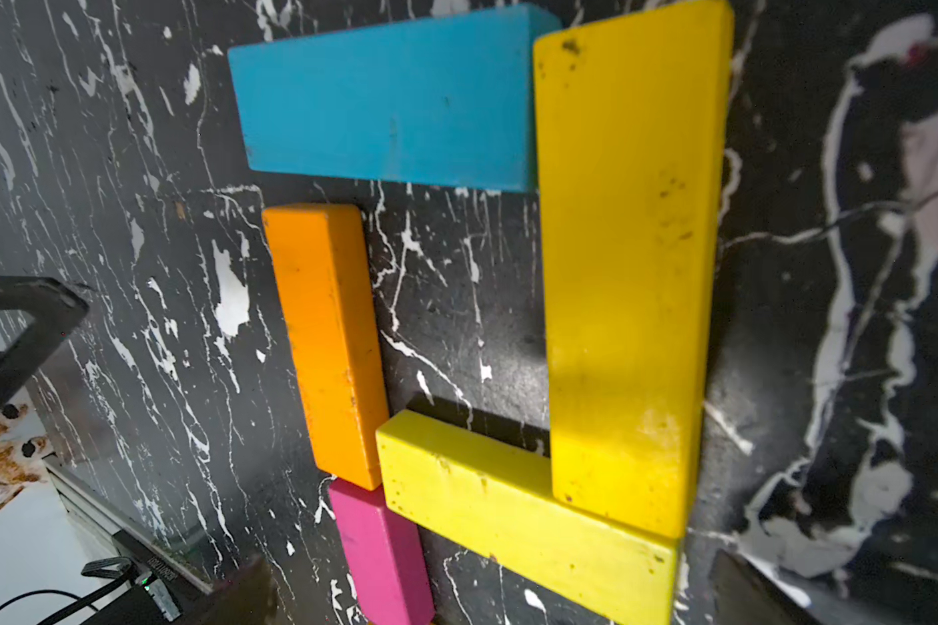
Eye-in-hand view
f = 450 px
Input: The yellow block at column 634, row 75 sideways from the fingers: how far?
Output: right 2.0 centimeters
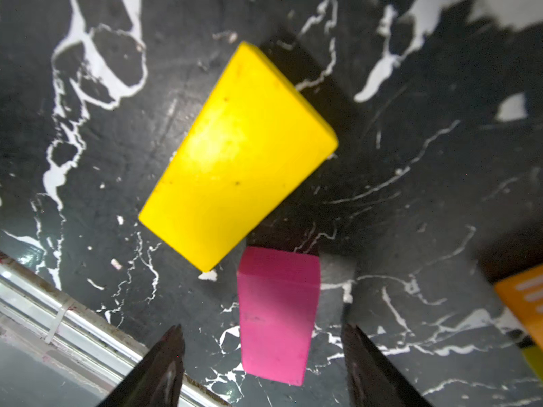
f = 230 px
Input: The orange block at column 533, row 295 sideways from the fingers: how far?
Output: right 7.8 centimeters
